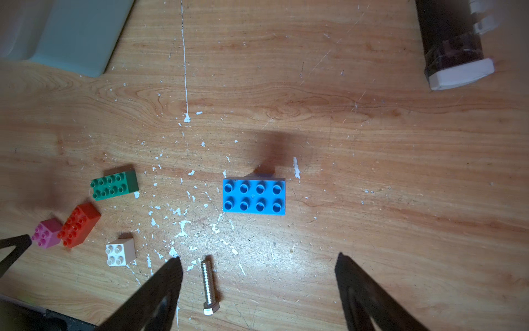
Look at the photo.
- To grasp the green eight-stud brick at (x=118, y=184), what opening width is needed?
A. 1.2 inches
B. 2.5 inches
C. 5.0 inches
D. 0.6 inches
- A
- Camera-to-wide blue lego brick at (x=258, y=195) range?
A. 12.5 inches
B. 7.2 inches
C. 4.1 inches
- B
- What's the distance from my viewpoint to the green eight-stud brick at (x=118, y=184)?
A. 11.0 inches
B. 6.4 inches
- A
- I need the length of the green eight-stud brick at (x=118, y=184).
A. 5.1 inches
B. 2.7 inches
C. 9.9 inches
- B
